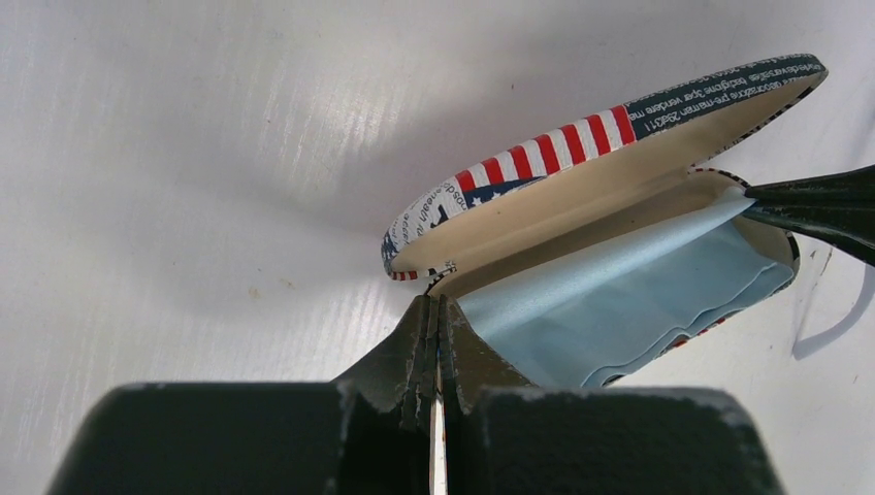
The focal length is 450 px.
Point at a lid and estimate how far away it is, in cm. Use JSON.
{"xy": [670, 118], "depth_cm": 12.2}
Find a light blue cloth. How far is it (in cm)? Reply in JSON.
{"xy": [581, 317], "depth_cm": 16.7}
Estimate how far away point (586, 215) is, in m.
0.181
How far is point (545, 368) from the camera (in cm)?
15.6
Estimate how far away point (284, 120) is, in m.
0.133
